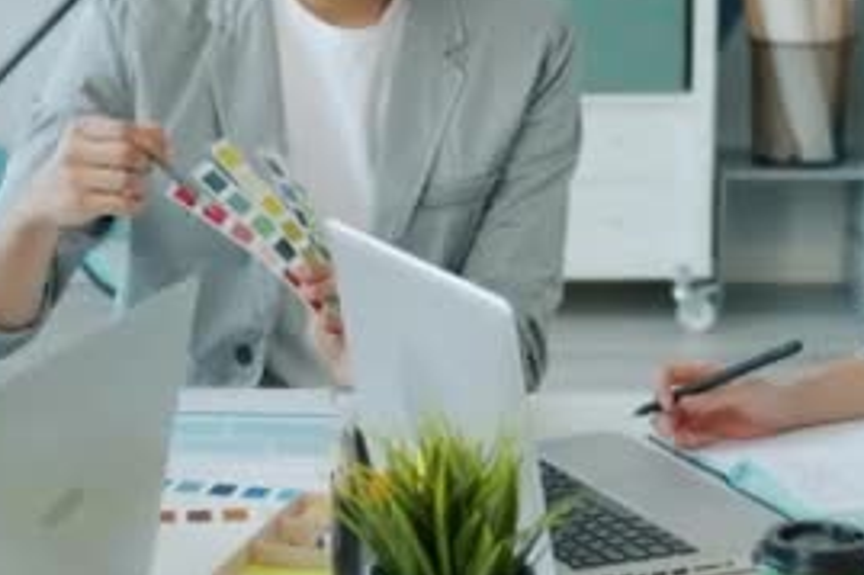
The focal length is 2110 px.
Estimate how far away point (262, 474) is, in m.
1.73
